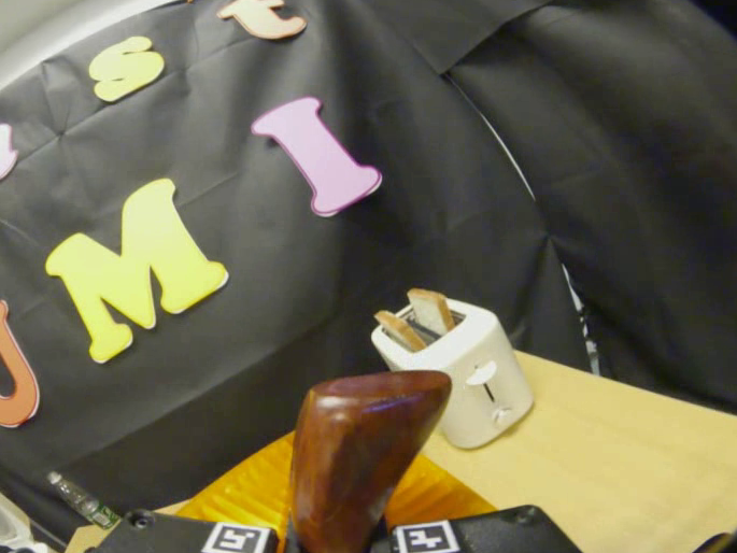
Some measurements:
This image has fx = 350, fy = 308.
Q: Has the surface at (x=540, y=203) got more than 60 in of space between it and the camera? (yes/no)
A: No.
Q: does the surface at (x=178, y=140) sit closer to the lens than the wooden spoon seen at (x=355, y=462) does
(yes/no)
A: No.
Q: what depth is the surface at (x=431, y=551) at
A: 5.3 cm.
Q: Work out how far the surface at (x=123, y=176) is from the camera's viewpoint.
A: 59.4 cm.
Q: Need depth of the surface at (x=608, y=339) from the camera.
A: 82.4 cm.
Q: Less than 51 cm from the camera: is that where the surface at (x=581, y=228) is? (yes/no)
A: No.
